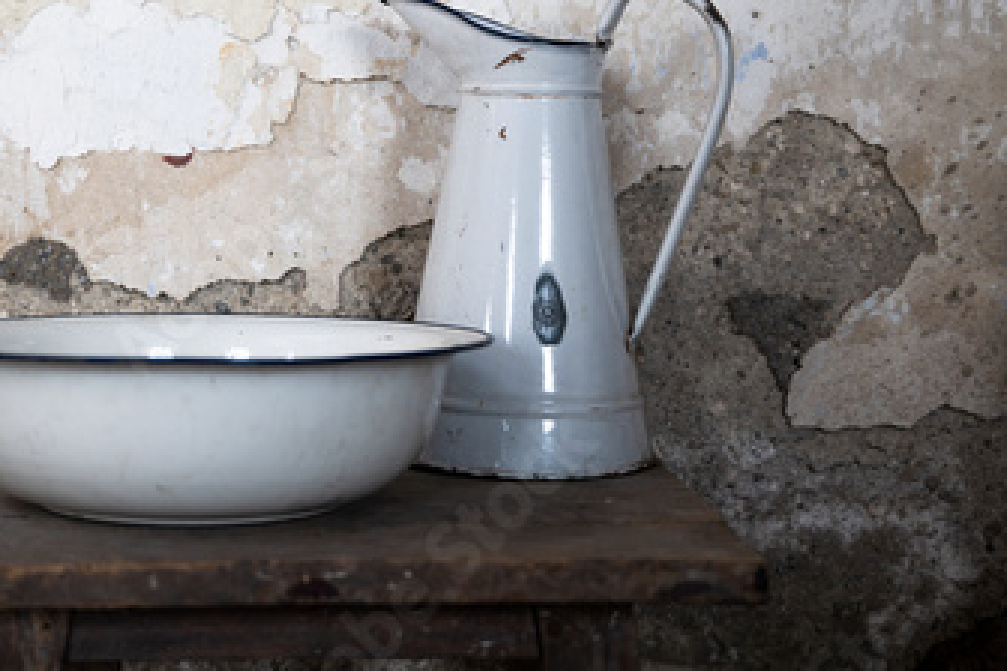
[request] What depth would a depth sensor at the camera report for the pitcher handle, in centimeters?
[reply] 145cm
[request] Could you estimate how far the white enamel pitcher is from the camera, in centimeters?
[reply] 146cm
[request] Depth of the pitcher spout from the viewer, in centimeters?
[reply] 148cm
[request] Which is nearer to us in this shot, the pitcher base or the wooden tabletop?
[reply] the wooden tabletop
